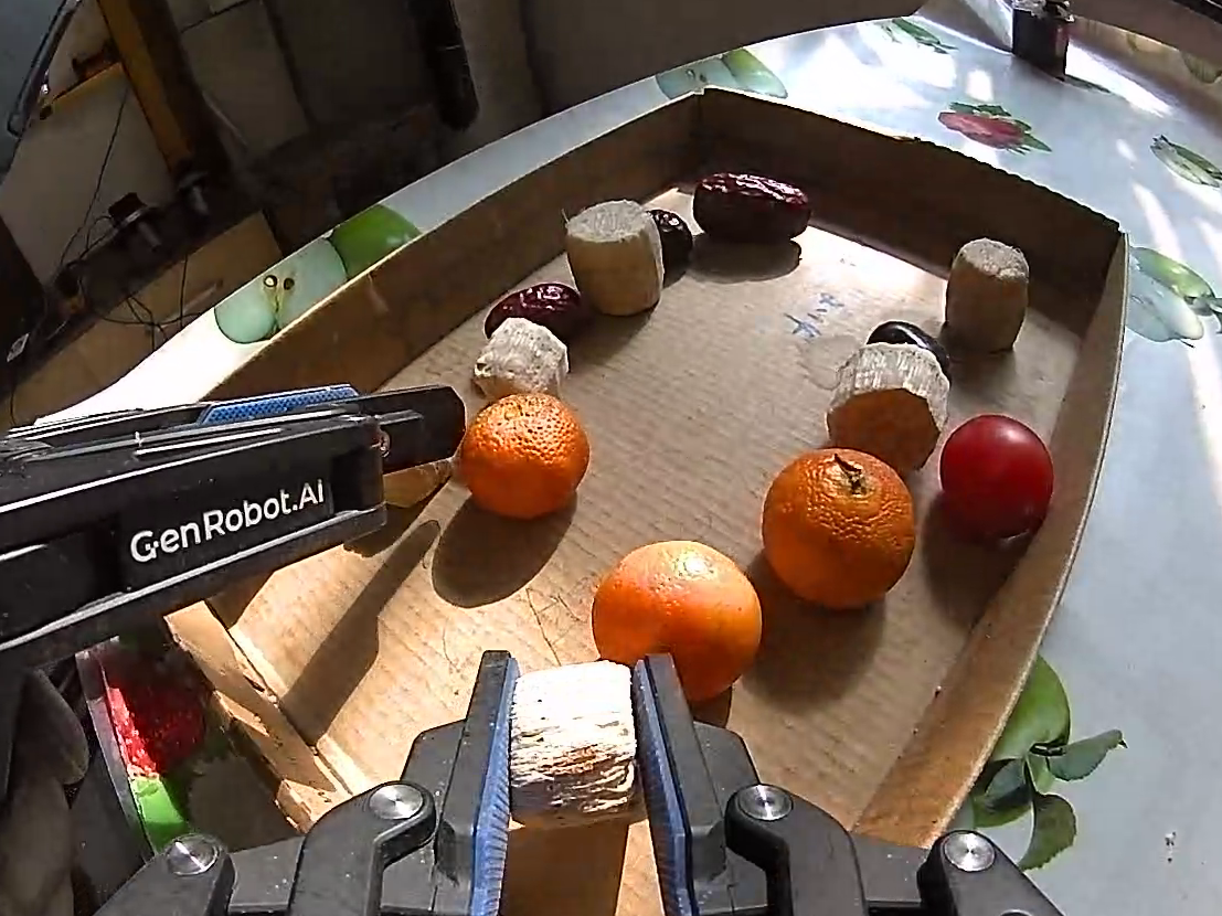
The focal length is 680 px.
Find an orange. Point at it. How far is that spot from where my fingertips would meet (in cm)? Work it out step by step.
Where the fingertips would meet: at (573, 681), depth ≈ 12.9 cm
Orange: at (673, 597), depth ≈ 12.4 cm
Forward = object depth − fingertip depth = 12.4 − 12.9 = -0.5 cm
Right of the fingertips ≈ 1.9 cm
Down from the fingertips ≈ -1.7 cm
Distance = √(forward² + right² + down²) = √((-0.5)² + 1.9² + (-1.7)²) = 2.6 cm
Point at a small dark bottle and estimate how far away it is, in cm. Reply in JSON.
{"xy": [1041, 14], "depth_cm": 36.4}
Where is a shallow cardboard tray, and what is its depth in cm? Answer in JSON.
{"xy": [875, 716], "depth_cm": 13.0}
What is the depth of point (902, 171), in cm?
22.9
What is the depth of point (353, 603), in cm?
16.8
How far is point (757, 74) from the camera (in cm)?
34.0
